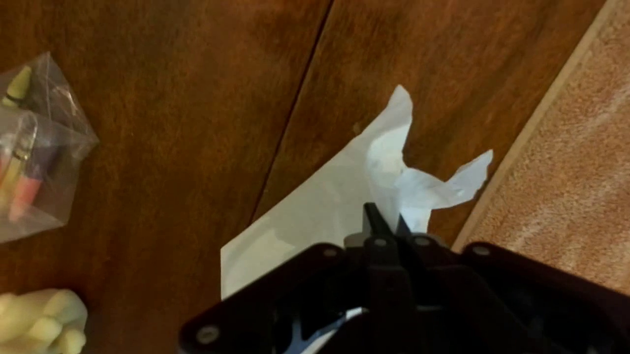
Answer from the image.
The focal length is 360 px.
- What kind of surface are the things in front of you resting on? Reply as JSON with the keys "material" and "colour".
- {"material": "wood", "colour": "brown"}
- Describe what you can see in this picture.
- A dark gripper reaches over a torn piece of white paper, with a clear bag of crayon-like sticks and a pale yellow object at the left and a tan, textured fabric at the right.
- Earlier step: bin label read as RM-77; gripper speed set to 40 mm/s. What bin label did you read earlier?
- RM-77
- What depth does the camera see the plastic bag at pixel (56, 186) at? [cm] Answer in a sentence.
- From the viewpoint of this photo, the plastic bag at pixel (56, 186) is 21.4 cm away.
